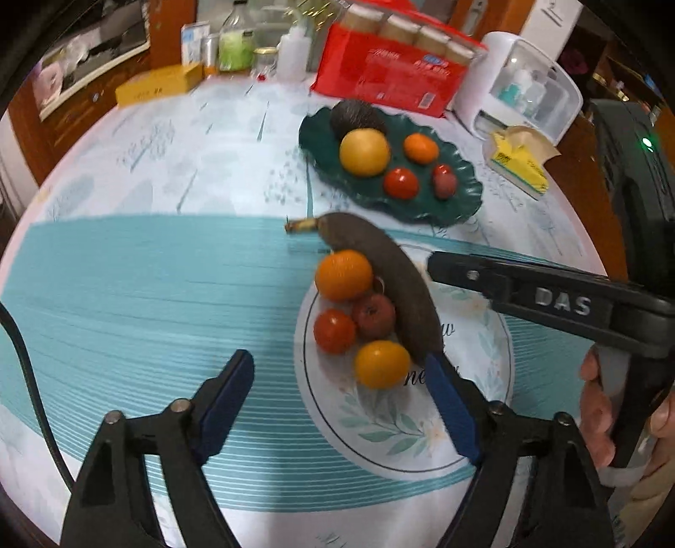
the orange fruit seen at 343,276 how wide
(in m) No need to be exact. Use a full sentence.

To grasp the orange fruit seen at 343,276, the gripper must open about 0.04m.

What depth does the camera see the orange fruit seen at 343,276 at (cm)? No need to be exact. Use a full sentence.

The range from the camera to the orange fruit seen at 343,276 is 16cm.

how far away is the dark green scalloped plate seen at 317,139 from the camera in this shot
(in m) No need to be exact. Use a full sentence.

In this image, the depth of the dark green scalloped plate seen at 317,139 is roughly 0.27m.

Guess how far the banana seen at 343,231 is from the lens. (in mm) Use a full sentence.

In camera coordinates, the banana seen at 343,231 has a depth of 191mm.

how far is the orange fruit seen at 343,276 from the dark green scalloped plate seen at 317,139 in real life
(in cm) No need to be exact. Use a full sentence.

The orange fruit seen at 343,276 lies at a distance from the dark green scalloped plate seen at 317,139 of about 20cm.

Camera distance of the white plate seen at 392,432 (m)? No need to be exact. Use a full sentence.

The white plate seen at 392,432 sits 0.15m from the camera.

